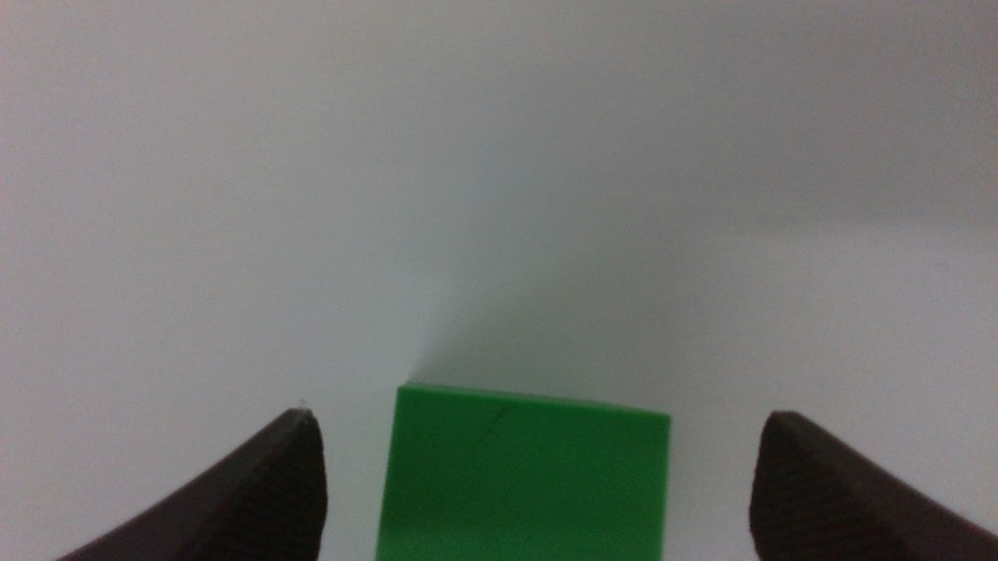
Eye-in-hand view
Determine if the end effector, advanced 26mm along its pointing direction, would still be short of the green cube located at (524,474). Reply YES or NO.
NO.
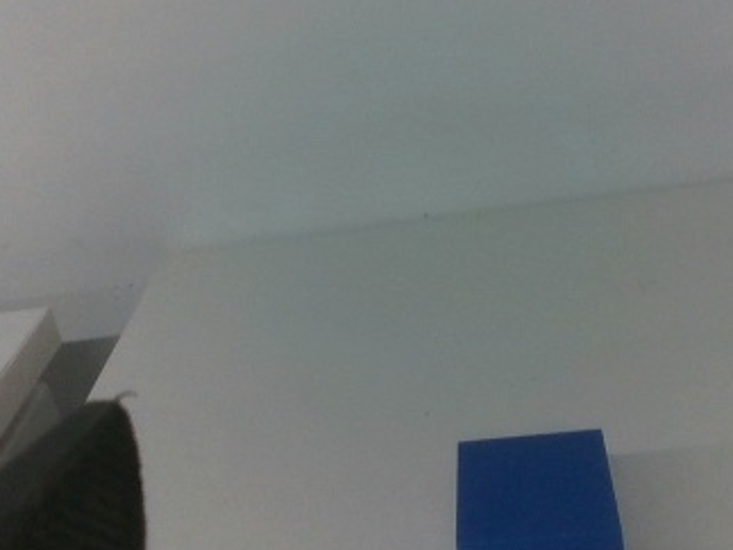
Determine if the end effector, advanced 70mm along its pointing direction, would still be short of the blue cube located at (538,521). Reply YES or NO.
YES.
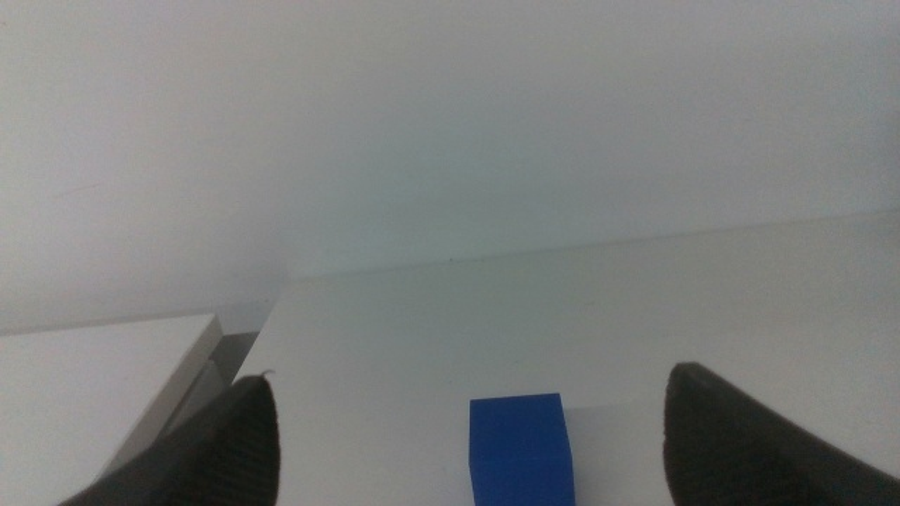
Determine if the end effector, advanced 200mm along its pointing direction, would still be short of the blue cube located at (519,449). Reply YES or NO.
NO.
